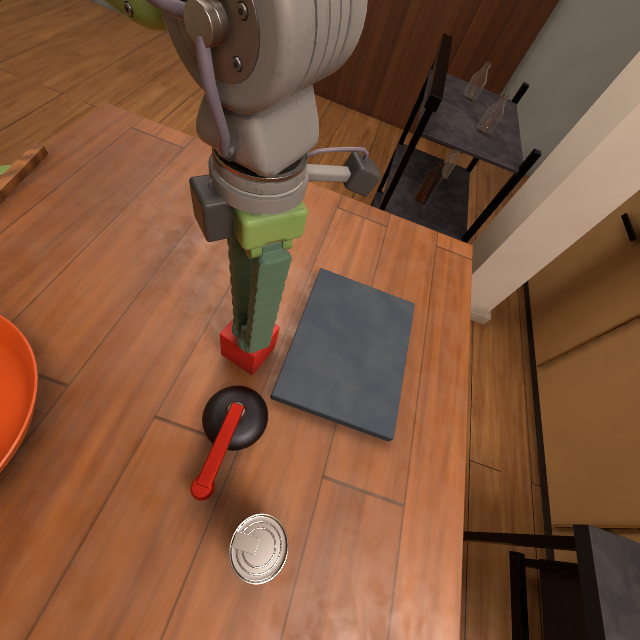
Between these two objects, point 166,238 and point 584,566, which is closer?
point 166,238

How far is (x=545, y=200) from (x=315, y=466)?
50.37 inches

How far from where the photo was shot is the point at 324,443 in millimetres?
476

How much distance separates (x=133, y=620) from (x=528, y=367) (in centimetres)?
185.0

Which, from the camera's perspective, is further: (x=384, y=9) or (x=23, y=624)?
(x=384, y=9)

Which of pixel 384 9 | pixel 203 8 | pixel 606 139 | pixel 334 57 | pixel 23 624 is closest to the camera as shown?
pixel 203 8

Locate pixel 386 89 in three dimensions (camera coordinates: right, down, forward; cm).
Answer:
(49.3, -170.9, 246.4)

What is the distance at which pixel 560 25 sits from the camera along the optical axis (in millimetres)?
1995

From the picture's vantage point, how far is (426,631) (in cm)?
39.2

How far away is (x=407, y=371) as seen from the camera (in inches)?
22.34

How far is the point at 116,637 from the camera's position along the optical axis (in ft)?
1.096

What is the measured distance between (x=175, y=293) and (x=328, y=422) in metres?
0.321

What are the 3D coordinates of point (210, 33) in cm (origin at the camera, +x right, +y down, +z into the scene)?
(-4.4, -11.6, 13.5)

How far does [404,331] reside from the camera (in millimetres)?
584

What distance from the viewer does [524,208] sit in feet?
4.338

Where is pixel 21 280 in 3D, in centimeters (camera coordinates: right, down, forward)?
(-44.7, -5.9, 49.8)

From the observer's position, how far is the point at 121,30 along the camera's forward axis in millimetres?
2469

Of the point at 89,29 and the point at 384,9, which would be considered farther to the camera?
the point at 89,29

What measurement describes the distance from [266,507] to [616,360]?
1.435m

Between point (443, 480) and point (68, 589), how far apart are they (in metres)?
0.466

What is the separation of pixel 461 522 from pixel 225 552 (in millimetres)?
317

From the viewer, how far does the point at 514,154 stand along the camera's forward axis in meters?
1.127

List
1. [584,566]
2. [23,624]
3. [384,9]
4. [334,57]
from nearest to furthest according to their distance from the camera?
[334,57]
[23,624]
[584,566]
[384,9]
